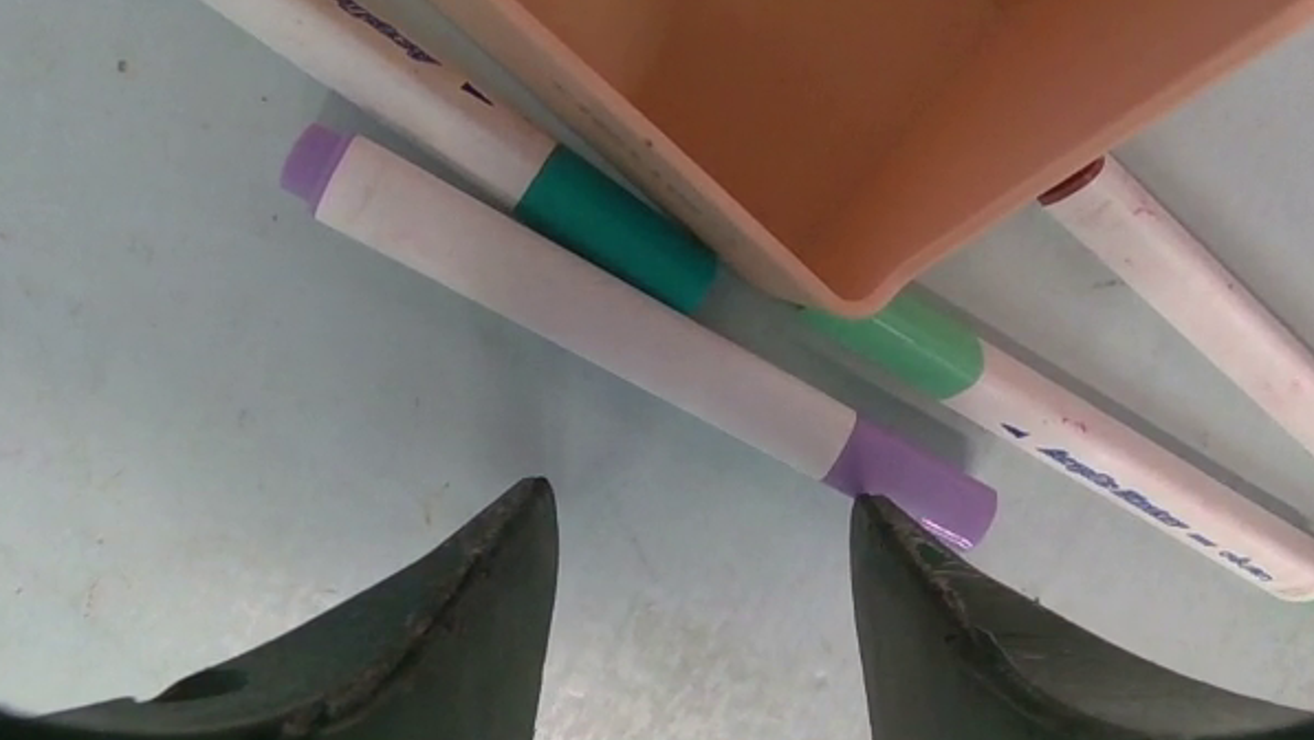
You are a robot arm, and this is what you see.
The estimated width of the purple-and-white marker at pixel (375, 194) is 1.3 centimetres.
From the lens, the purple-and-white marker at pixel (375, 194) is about 13.0 centimetres away.
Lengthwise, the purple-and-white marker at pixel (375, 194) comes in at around 12.1 centimetres.
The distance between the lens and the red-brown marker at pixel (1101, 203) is 15.3 centimetres.
